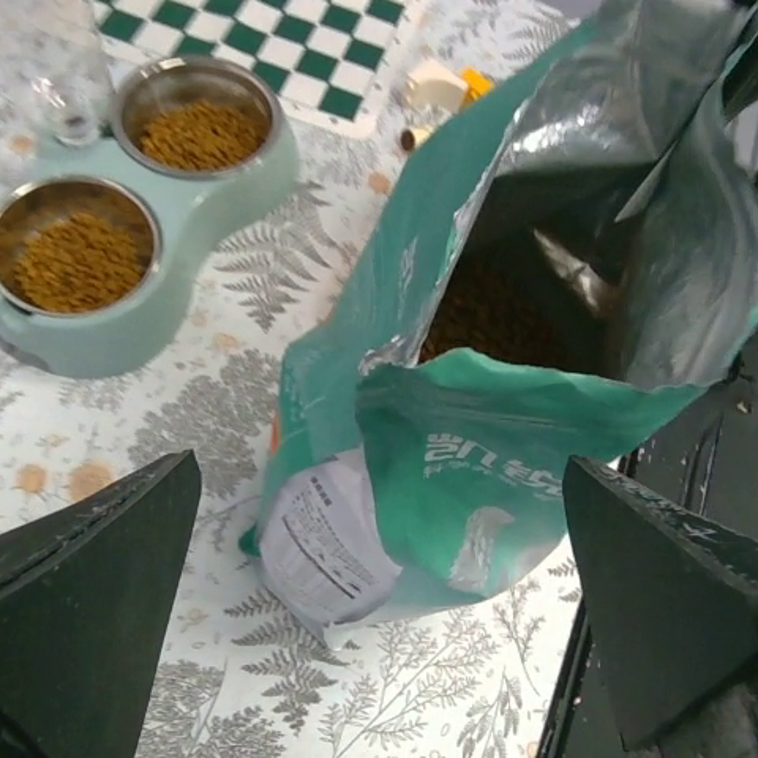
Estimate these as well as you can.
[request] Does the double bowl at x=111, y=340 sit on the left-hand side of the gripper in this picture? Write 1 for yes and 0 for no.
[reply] 1
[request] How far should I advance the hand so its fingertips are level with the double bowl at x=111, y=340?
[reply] 0.249 m
